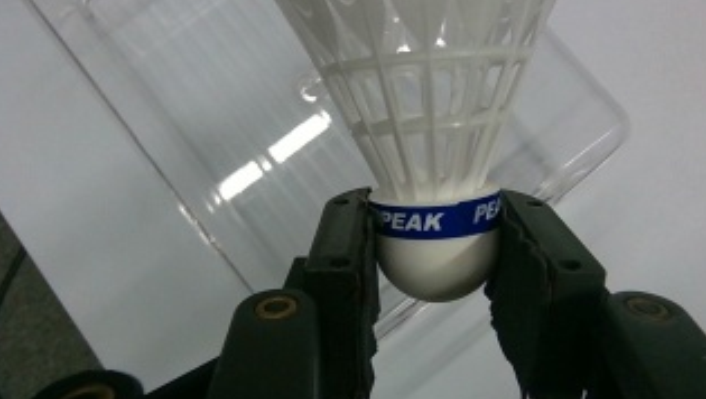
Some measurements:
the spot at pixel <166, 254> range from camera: 0.266 metres
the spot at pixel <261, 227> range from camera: 0.264 metres
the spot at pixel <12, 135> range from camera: 0.283 metres
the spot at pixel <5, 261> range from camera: 1.009 metres
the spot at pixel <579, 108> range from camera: 0.263 metres
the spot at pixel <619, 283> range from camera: 0.246 metres
